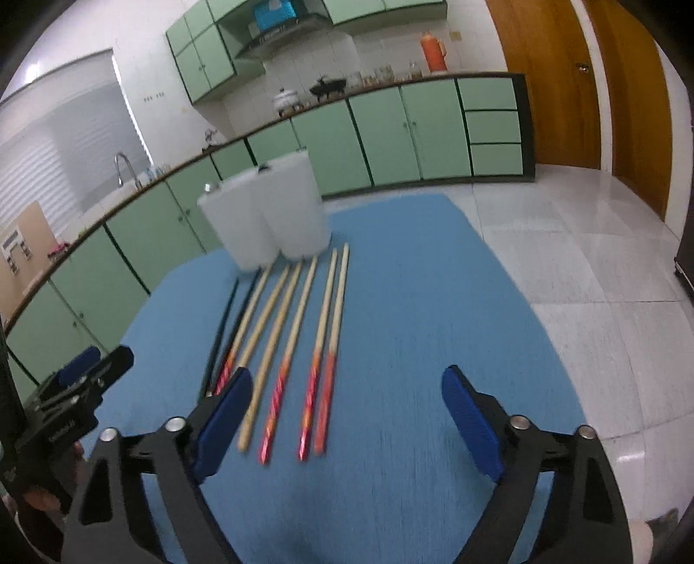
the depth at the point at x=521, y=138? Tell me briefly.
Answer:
The depth is 48.2 inches.
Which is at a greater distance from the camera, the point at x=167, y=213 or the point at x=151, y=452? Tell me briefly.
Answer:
The point at x=167, y=213 is deeper.
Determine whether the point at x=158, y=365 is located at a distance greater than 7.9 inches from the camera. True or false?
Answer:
True.
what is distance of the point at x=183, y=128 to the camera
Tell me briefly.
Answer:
Close to 68.6 inches.
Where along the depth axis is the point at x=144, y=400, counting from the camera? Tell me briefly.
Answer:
8.8 inches, roughly.
